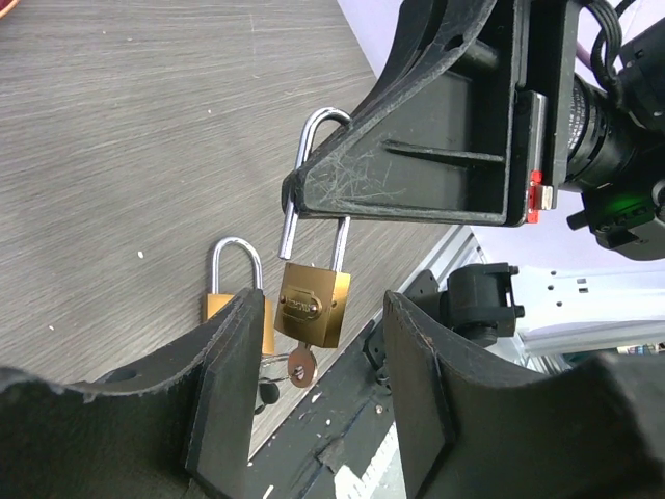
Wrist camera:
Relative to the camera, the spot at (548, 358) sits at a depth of 34.0 inches.
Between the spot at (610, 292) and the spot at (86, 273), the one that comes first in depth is the spot at (86, 273).
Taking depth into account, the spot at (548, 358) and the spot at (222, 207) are 30.8 inches apart.
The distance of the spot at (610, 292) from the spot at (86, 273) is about 18.5 inches.
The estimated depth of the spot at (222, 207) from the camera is 15.4 inches.
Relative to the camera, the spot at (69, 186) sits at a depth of 11.7 inches.
